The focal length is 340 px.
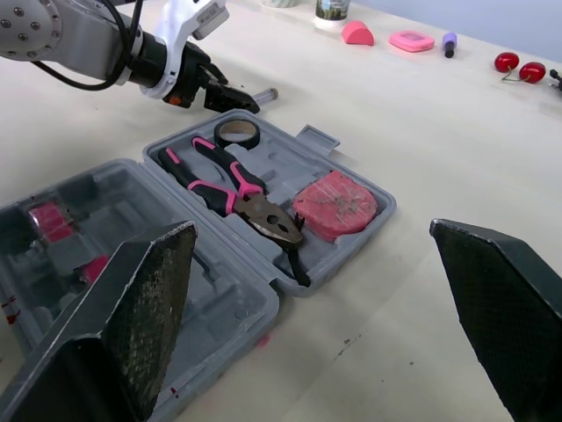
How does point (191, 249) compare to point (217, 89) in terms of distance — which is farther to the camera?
point (217, 89)

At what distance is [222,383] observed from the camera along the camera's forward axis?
0.588 feet

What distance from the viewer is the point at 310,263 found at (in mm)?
230

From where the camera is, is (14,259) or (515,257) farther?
(14,259)

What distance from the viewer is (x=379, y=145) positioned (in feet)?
1.109

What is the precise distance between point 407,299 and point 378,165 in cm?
13.8

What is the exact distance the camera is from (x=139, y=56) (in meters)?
0.309

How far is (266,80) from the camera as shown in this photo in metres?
0.432

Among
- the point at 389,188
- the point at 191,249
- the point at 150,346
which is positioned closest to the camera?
the point at 150,346

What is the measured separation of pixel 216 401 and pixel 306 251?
10.6 cm

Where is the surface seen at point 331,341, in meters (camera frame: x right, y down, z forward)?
(0.030, 0.077, 0.198)

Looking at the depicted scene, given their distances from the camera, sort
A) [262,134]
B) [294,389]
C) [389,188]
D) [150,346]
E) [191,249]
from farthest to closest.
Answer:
[262,134], [389,188], [294,389], [191,249], [150,346]

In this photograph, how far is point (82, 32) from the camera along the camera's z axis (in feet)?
0.893

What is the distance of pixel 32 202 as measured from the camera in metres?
0.253

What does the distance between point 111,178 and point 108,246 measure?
0.069 m

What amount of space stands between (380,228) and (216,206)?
125mm

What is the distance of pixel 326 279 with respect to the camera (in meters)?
0.223

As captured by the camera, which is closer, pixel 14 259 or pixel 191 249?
pixel 191 249

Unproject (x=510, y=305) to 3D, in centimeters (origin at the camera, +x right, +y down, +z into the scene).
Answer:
(4.6, 1.9, 6.7)

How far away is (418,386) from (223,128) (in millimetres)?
262

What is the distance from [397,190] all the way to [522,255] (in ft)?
0.747

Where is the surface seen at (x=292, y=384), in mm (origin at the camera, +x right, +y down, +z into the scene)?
(6, 94, 181)

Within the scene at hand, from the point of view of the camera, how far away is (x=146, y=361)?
6.6 centimetres
